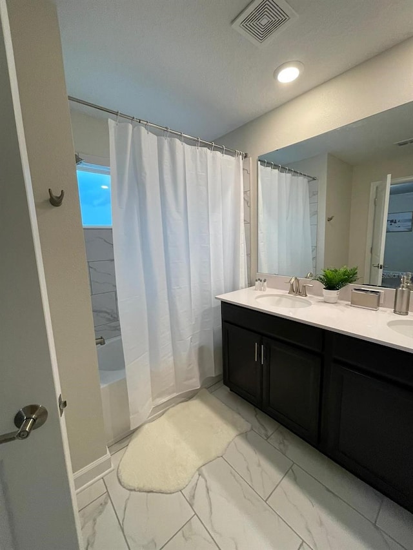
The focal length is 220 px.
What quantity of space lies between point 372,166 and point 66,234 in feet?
6.04

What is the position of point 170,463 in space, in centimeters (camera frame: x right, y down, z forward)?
(-22, 117, 136)

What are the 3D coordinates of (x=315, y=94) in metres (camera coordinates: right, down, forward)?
(0.77, -1.27, 1.56)

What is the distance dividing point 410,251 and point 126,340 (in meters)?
1.84

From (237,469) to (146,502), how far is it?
0.53 m

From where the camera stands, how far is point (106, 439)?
1.47 m

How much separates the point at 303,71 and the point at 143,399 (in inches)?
95.3

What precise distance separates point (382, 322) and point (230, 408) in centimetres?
128

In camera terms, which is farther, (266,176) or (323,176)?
(266,176)

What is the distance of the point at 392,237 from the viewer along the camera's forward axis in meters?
1.38

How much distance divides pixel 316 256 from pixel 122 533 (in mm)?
2005

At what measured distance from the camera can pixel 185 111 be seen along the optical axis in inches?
71.1

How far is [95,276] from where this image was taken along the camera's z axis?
2043 mm

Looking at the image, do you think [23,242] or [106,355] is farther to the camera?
[106,355]

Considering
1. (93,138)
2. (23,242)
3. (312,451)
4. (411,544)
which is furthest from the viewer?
(93,138)

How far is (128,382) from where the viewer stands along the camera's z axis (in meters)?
1.47

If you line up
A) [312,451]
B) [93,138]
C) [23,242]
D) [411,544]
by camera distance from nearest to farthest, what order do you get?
[23,242]
[411,544]
[312,451]
[93,138]

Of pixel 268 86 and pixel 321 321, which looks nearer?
pixel 321 321

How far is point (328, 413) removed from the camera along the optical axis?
4.10 ft

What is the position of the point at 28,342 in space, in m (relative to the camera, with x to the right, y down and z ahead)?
(-0.43, 0.16, 0.53)

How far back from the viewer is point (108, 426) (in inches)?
57.9

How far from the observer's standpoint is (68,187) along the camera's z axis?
1.07 meters

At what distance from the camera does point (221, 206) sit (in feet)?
6.15
